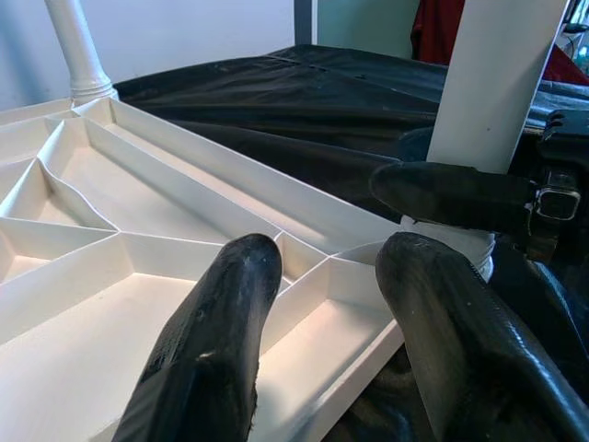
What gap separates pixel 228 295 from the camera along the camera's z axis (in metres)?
0.07

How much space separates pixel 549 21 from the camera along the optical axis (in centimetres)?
12.6

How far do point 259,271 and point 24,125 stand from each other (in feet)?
1.38

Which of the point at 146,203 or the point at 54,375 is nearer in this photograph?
the point at 54,375

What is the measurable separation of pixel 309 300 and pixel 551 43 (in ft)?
0.49

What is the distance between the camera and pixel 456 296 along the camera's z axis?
0.218ft

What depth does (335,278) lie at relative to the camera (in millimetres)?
200

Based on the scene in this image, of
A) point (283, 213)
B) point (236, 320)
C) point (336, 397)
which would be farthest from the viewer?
point (283, 213)

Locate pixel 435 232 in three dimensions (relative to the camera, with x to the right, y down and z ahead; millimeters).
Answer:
(61, 4, 167)

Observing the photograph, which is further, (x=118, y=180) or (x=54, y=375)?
(x=118, y=180)

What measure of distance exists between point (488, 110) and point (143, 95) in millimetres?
591

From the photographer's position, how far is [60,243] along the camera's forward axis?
0.23 m

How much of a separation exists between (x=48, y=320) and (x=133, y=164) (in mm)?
169

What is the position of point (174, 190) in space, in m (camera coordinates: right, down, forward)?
(-0.098, -0.026, 0.294)

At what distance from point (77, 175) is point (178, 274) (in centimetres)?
18.7

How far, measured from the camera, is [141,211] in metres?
0.29

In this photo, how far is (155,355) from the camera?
0.207 feet

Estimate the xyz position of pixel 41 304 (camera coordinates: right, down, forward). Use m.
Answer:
(-0.136, 0.043, 0.196)

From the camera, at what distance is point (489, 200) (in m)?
0.14

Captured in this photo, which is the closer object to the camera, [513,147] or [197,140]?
[513,147]

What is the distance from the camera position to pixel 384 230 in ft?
0.70

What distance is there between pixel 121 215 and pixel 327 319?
183 millimetres

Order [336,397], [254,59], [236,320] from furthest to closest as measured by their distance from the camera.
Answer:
[254,59] > [336,397] > [236,320]
